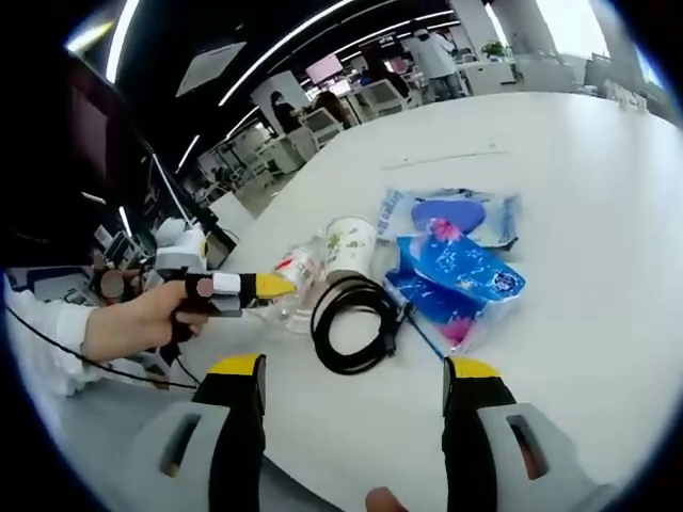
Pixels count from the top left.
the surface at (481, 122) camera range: 46 cm
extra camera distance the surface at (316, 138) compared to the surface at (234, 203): 82 cm
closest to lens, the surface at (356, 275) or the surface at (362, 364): the surface at (362, 364)
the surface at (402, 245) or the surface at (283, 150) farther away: the surface at (283, 150)
